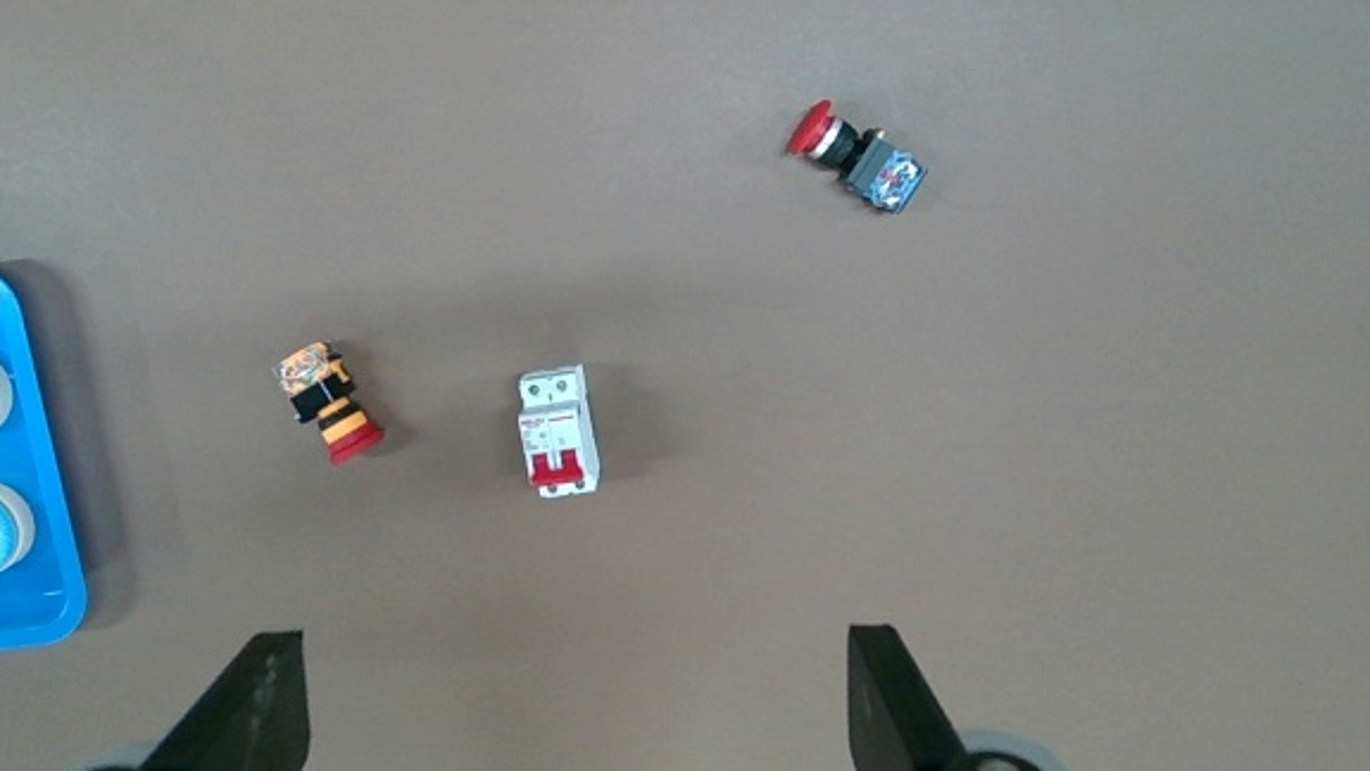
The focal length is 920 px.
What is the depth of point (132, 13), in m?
0.589
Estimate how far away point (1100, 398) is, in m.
0.600
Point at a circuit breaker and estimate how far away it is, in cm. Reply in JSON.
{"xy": [557, 429], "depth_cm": 55.0}
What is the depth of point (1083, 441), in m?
0.605
